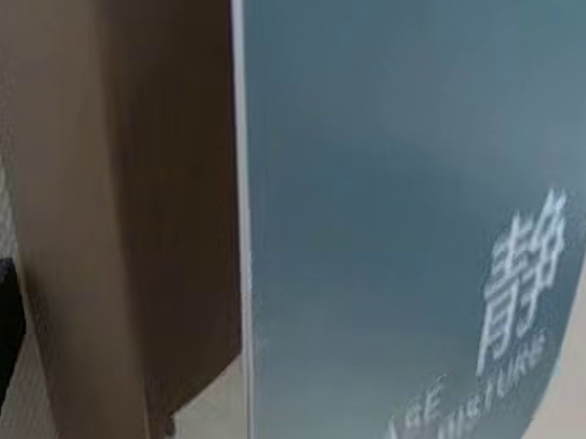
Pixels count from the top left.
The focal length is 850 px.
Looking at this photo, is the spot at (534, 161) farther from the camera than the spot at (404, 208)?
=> Yes.
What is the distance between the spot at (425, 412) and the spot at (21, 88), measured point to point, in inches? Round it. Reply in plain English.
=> The distance is about 3 in.
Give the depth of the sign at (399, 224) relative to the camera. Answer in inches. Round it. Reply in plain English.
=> I'd say 4 in.
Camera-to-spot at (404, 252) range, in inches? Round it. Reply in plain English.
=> Around 4 in.
